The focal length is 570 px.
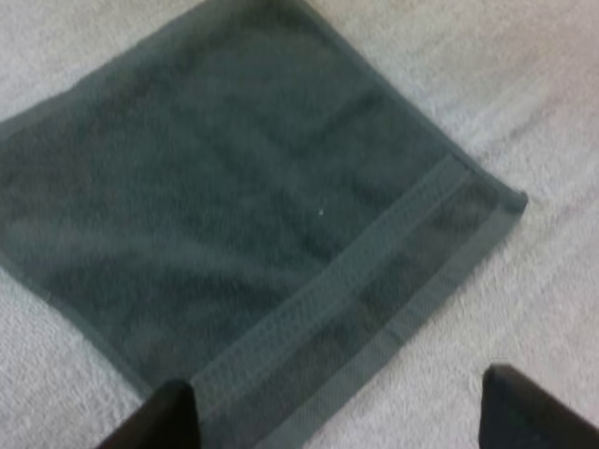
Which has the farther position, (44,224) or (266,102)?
(266,102)

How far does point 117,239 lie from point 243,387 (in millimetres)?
119

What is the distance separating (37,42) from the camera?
39.2cm

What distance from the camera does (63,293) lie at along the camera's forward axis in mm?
336

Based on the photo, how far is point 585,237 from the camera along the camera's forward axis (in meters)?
0.410

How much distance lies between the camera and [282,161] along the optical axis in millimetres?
390

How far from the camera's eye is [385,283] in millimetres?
372

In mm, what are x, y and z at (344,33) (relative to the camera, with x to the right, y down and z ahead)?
(26, -154, 439)

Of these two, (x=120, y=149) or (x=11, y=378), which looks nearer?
(x=11, y=378)

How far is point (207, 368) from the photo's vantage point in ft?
1.100

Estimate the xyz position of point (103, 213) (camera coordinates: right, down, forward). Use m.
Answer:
(-0.129, -0.013, 0.357)

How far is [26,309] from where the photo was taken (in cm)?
33.1

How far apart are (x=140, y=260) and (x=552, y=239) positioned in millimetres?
280

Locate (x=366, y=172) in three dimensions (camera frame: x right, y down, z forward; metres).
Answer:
(0.039, -0.043, 0.398)

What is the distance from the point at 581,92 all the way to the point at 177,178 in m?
0.323

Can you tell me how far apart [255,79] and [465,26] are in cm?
18.1

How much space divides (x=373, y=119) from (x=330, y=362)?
17.8cm

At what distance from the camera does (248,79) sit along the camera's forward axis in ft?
1.344

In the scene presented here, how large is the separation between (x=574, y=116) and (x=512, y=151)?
66 millimetres

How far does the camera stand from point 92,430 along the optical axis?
1.030 ft

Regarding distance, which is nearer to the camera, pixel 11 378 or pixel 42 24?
pixel 11 378
